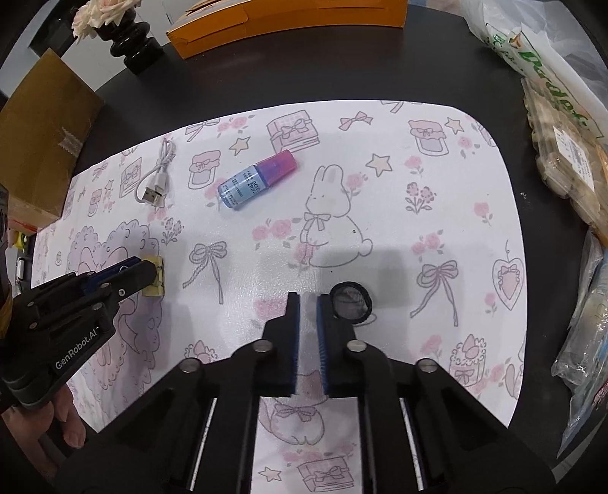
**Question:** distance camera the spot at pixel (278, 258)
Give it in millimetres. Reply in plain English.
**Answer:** Judging by eye, the spot at pixel (278, 258) is 151 mm from the camera.

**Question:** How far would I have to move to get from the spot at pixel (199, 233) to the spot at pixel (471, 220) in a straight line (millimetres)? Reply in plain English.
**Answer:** The vector from the spot at pixel (199, 233) to the spot at pixel (471, 220) has a length of 201 mm.

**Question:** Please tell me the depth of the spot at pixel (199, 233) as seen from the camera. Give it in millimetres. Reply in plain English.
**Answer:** Along the camera's viewing axis, the spot at pixel (199, 233) is 165 mm out.

